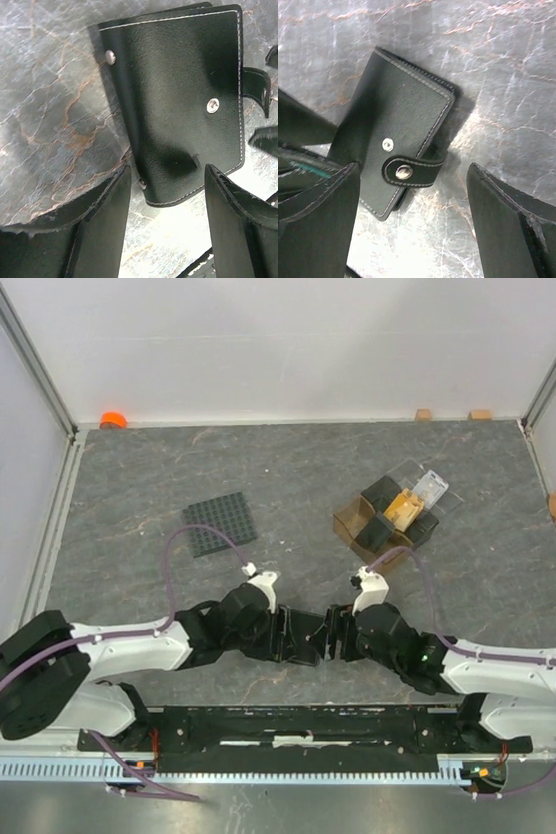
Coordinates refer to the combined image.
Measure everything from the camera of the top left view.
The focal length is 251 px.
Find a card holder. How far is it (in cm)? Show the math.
Pixel: (180, 98)
Opposite edges: (123, 118), (268, 80)
Size in the image = sqrt((268 - 123)**2 + (118 - 80)**2) = 150 px
Physical size ~ 8.7 cm
Depth = focal length * physical size / size in the image = 251 * 8.7 / 150 = 14.6 cm
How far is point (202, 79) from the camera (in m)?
0.137
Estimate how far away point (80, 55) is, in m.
0.124
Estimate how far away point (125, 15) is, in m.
0.129
